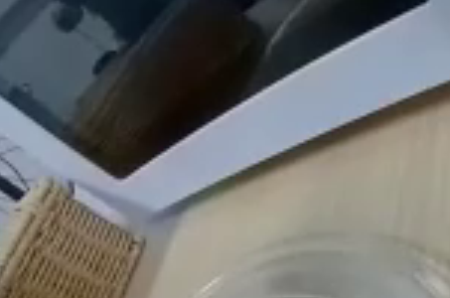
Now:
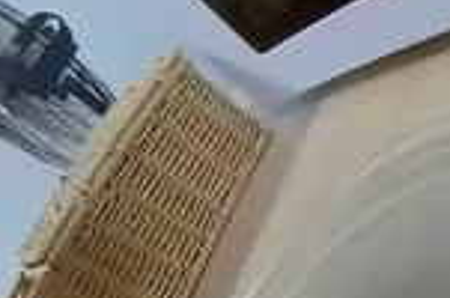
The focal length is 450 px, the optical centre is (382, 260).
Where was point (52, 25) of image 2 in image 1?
out of view
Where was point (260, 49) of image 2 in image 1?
[120, 175]
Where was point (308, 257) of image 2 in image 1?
out of view
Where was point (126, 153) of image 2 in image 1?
[9, 285]
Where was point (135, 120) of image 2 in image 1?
[15, 252]
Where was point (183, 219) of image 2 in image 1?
out of view
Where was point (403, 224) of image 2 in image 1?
out of view
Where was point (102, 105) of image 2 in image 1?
[16, 189]
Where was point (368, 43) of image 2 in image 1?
[203, 171]
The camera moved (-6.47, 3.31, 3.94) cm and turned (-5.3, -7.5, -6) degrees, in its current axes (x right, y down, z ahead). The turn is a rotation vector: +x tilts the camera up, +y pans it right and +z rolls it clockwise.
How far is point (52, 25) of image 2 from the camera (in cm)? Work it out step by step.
Same point in image 1: out of view, so can't triangulate
Estimated depth: about 92.1 cm
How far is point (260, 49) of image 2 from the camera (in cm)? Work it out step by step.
Same point in image 1: (120, 175)
Lens distortion: too large to triangulate
Estimated depth: about 28.3 cm
